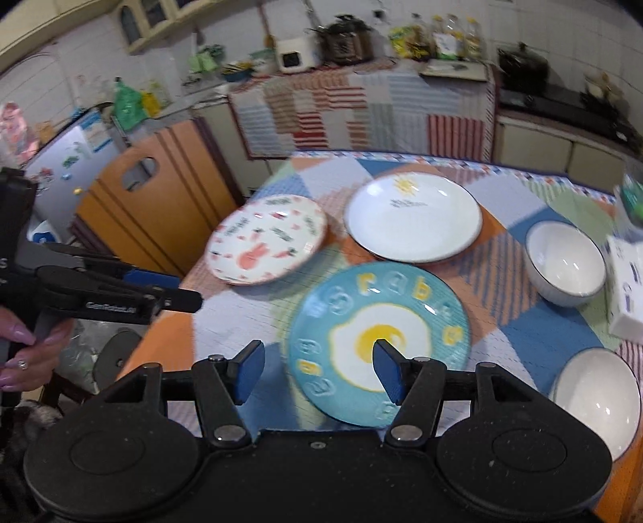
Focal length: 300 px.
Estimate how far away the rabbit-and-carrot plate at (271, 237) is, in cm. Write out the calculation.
Physical span ≈ 19.8 cm
Opposite edges: (213, 273), (318, 206)
Apparent span = sqrt((318 - 213)^2 + (273 - 206)^2) = 125 px
Distance from the camera = focal length * physical span / apparent span = 300 * 19.8 / 125 = 47.5 cm
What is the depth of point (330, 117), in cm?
129.6
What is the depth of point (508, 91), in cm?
86.0
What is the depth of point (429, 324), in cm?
32.1
